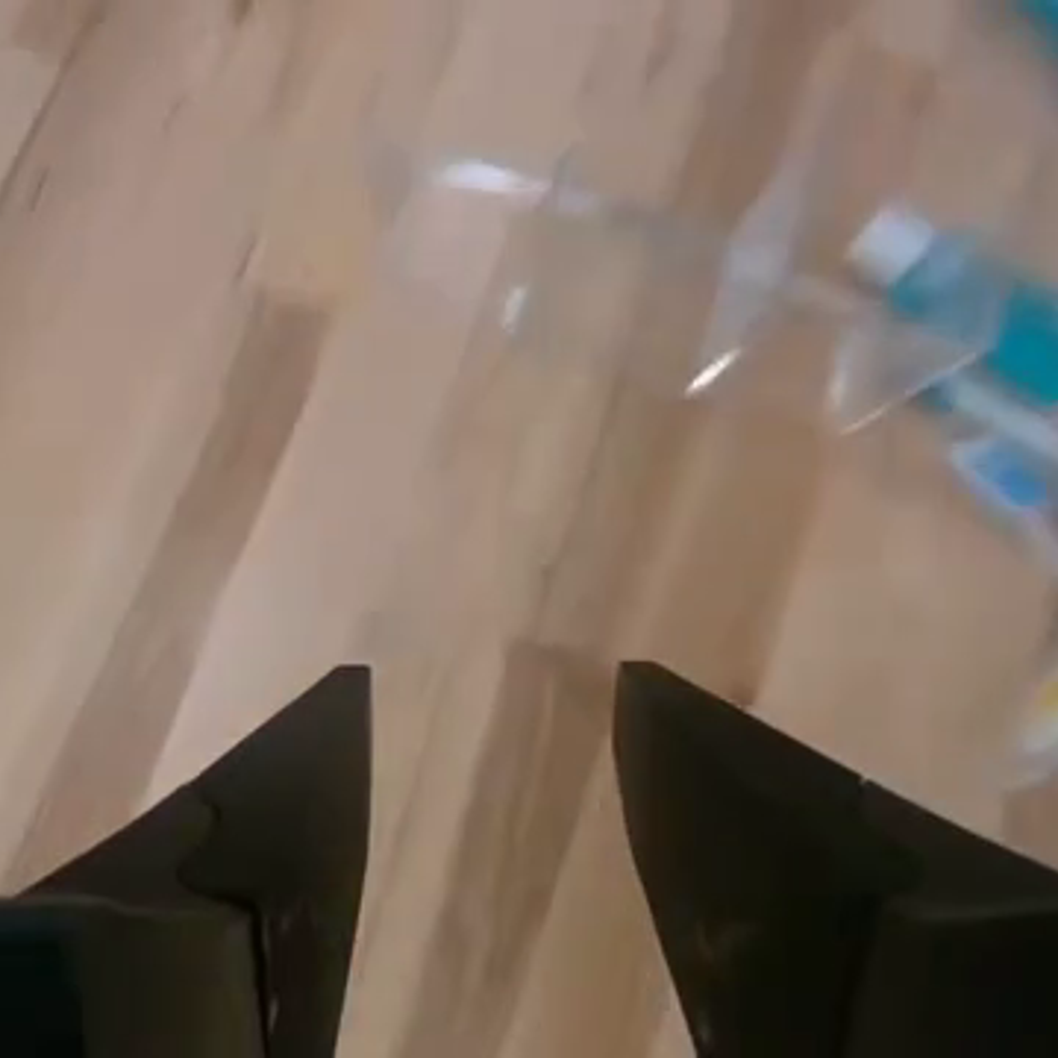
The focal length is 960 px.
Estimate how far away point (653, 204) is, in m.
0.347
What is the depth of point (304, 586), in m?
0.314
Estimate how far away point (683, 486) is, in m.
0.326
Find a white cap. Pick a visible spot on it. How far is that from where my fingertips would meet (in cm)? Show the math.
Where the fingertips would meet: pixel (505, 704), depth ≈ 11.0 cm
White cap: pixel (897, 236), depth ≈ 34.2 cm
Forward = object depth - fingertip depth = 34.2 - 11.0 = 23.2 cm
Right of the fingertips ≈ 16.4 cm
Down from the fingertips ≈ -12.8 cm
Distance = sqrt(forward^2 + right^2 + down^2) = sqrt(23.2^2 + 16.4^2 + (-12.8)^2) = 31.2 cm
